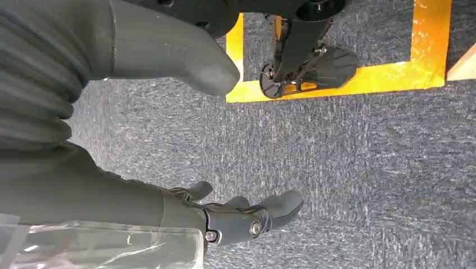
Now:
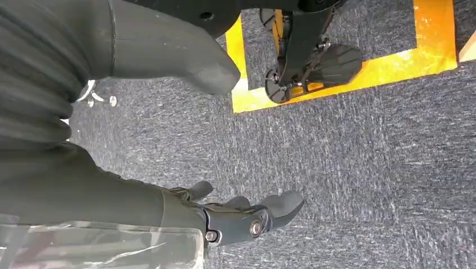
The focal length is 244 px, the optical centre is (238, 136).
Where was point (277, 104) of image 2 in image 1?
[269, 99]
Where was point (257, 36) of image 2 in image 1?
[257, 28]
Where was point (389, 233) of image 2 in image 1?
[359, 234]
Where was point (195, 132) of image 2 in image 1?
[186, 117]
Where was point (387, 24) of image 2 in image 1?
[385, 33]
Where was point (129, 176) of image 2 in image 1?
[116, 153]
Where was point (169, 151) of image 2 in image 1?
[158, 132]
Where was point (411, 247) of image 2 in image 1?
[377, 248]
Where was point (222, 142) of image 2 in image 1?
[211, 129]
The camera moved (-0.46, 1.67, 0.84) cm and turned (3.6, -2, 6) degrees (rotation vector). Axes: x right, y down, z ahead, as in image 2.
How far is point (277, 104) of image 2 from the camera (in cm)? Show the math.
Match in image 1: (269, 99)
Lens distortion: small
Corrected for the turn = (269, 99) rotated by (-3.6, 2, -6) degrees = (274, 111)
Disparity in y = 111 - 104 = 7 px, too small to triangulate
Depth: about 62.5 cm
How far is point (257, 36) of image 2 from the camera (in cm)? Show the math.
Match in image 1: (257, 28)
Lens distortion: small
Corrected for the turn = (257, 28) rotated by (-3.6, 2, -6) degrees = (255, 44)
Disparity in y = 44 - 36 = 8 px, too small to triangulate
Depth: about 65.1 cm
